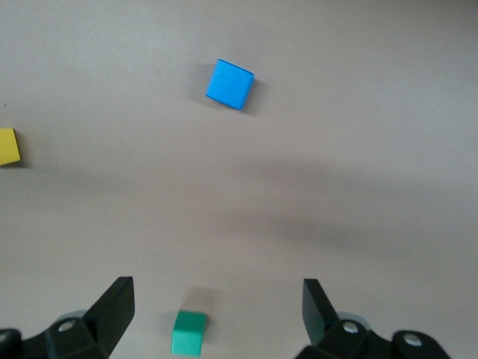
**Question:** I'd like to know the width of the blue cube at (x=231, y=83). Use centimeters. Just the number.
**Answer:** 5.3

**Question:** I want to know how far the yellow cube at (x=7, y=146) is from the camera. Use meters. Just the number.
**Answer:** 0.422

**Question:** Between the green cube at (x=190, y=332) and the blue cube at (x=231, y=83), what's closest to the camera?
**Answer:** blue cube

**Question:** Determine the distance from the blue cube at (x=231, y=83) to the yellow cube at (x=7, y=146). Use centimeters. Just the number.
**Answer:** 34.5

